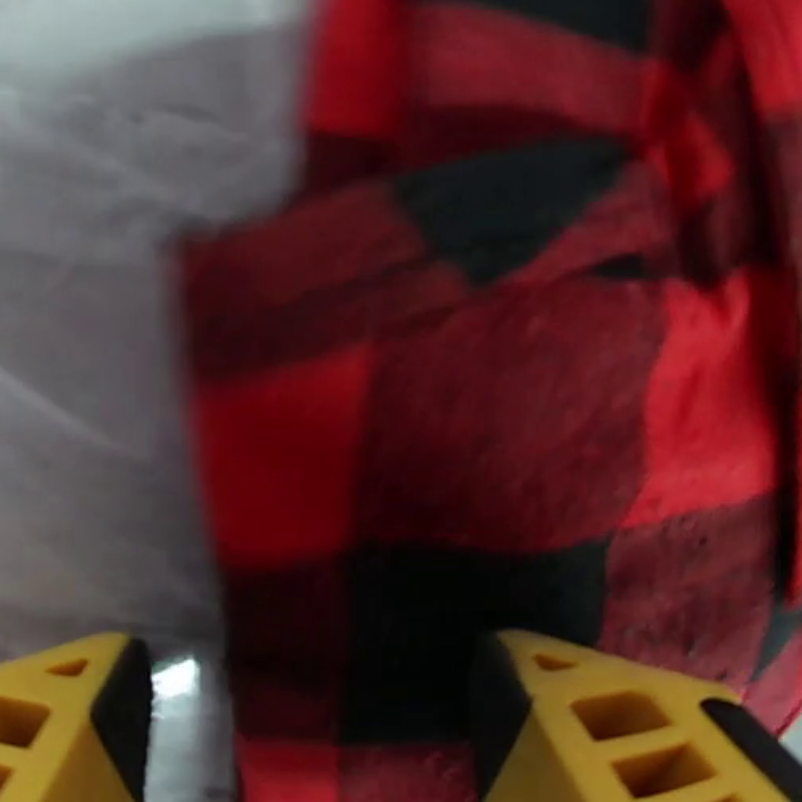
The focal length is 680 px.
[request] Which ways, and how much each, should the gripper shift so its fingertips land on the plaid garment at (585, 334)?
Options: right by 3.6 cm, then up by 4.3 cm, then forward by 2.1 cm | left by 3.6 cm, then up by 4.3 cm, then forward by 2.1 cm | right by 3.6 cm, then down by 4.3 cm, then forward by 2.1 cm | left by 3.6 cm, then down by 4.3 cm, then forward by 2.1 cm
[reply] right by 3.6 cm, then up by 4.3 cm, then forward by 2.1 cm
